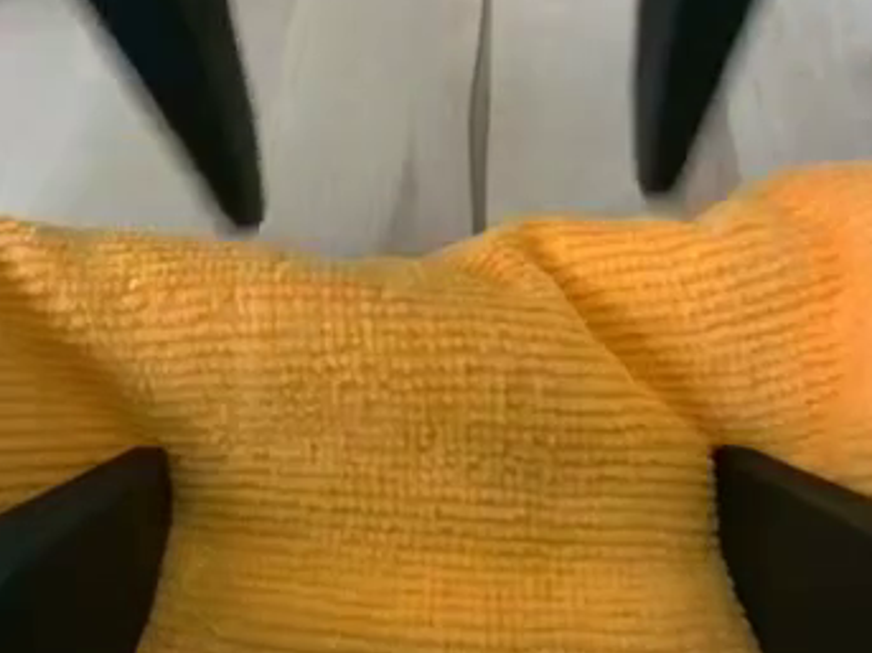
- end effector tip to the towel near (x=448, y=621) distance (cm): 2.1
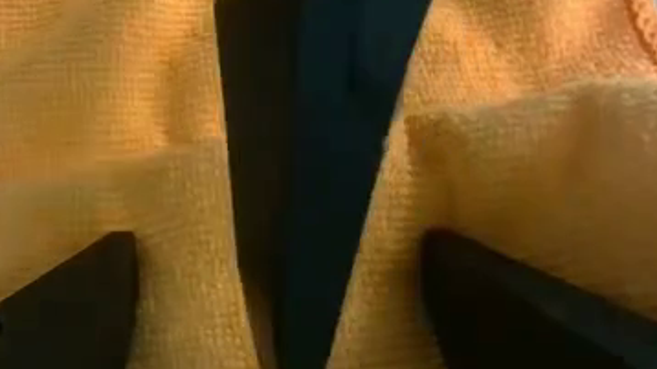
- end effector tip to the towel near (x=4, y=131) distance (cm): 6.9
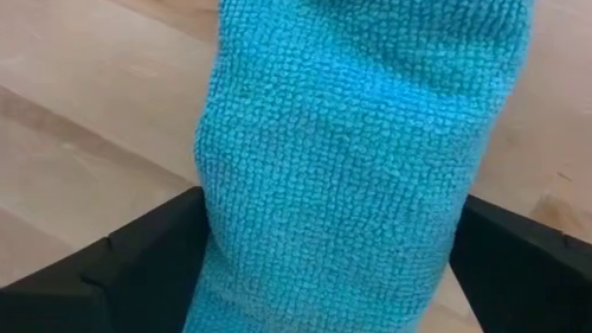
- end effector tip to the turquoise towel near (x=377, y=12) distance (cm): 5.4
